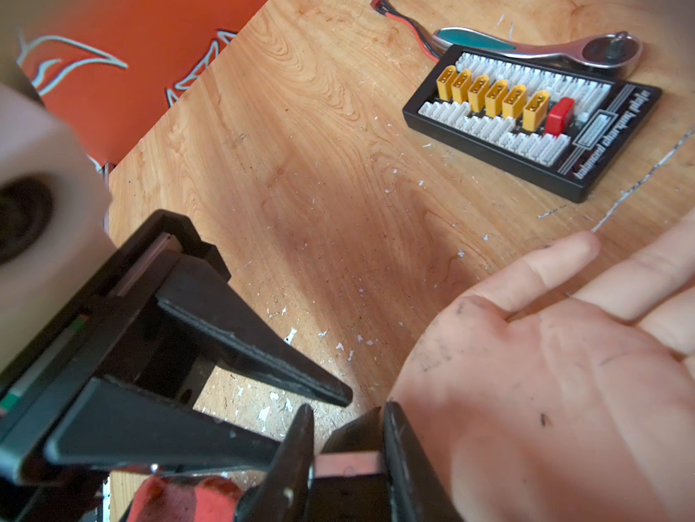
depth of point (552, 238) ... 7.0 in
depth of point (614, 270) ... 5.5 in
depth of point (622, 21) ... 7.8 in
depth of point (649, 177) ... 6.4 in
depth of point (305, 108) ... 13.1 in
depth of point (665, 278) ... 4.9 in
